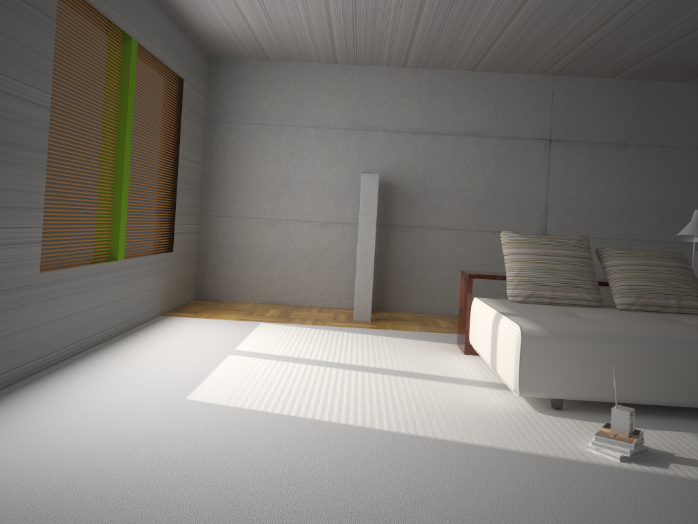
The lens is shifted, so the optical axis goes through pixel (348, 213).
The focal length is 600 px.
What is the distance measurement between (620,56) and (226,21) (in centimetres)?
438

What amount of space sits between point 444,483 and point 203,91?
608cm

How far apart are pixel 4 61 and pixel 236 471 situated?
2586 millimetres

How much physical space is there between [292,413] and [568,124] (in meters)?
5.79

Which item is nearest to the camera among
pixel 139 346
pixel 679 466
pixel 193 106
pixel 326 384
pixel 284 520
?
pixel 284 520

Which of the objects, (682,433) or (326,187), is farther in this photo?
(326,187)

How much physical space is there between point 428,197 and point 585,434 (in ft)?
15.1

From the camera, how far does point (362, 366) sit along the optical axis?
15.4 ft

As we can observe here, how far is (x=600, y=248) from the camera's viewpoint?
5.39 m

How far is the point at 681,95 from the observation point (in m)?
7.72

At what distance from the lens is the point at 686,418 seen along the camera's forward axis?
12.5 feet

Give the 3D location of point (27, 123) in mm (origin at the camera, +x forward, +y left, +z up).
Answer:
(3687, 1967, 550)

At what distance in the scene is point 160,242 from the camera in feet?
22.9

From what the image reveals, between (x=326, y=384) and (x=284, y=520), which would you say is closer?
(x=284, y=520)

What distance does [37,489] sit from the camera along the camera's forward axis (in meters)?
2.36

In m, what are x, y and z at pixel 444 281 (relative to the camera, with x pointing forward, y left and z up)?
(7.74, -1.23, -0.87)

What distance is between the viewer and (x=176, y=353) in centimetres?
476

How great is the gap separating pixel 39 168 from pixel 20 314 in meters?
0.92

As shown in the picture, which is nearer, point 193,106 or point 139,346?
point 139,346

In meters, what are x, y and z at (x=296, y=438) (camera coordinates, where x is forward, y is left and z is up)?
(3.06, 0.27, -1.14)

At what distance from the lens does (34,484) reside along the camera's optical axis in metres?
2.39

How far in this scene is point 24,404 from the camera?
11.0 feet

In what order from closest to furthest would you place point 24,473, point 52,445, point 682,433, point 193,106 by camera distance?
point 24,473
point 52,445
point 682,433
point 193,106
